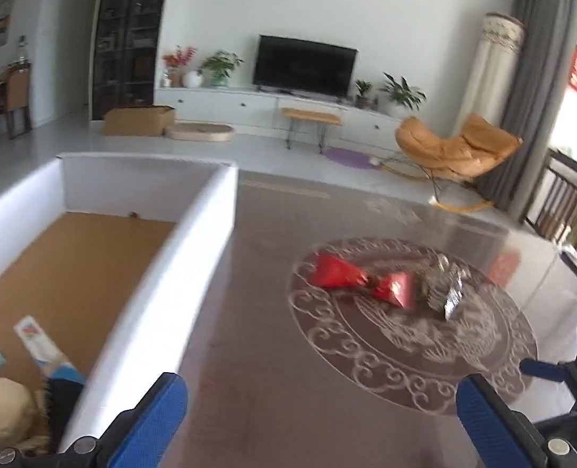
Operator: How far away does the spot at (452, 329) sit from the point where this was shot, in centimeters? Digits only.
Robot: 33.8
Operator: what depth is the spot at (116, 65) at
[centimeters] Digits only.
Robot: 279.8
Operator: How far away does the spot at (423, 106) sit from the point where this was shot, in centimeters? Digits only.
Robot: 291.5
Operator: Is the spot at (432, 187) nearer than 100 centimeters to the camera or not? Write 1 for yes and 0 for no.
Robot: 0
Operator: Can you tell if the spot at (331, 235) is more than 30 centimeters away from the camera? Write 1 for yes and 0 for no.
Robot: 1
